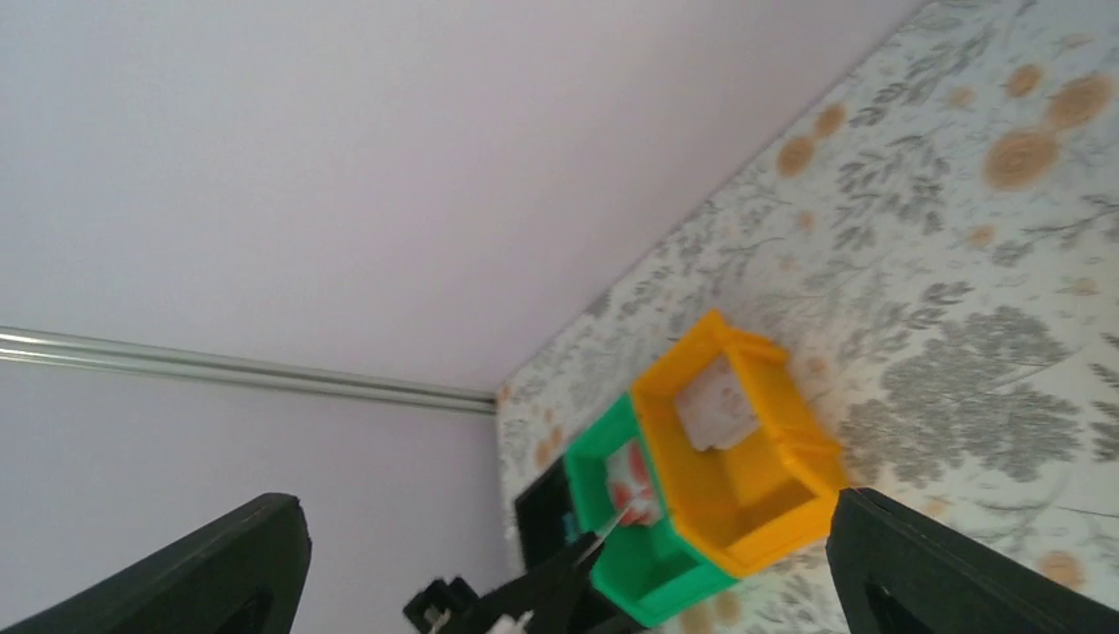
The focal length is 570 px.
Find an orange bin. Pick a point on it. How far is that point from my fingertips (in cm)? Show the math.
Where the fingertips would meet: at (573, 523), depth ≈ 9.5 cm
Orange bin: at (751, 492), depth ≈ 48.6 cm
Ahead = object depth - fingertip depth = 48.6 - 9.5 = 39.1 cm
Right of the fingertips ≈ 16.1 cm
Down from the fingertips ≈ 11.2 cm
Straight-line distance = sqrt(ahead^2 + right^2 + down^2) = sqrt(39.1^2 + 16.1^2 + 11.2^2) = 43.7 cm
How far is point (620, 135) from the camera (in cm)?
52.1
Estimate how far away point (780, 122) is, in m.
0.53
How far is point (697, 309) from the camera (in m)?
0.59
